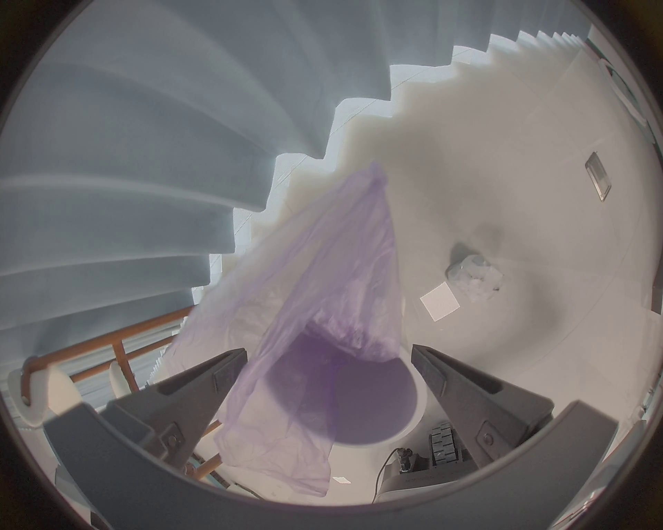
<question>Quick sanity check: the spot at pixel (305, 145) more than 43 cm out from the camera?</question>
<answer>No</answer>
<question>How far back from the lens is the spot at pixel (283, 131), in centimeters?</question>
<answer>28.0 cm</answer>
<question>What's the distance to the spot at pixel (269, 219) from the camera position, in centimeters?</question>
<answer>48.3 cm</answer>
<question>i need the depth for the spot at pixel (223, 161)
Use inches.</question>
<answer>11.1 in</answer>
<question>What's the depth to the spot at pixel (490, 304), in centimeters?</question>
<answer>30.3 cm</answer>
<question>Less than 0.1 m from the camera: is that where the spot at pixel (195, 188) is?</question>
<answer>No</answer>
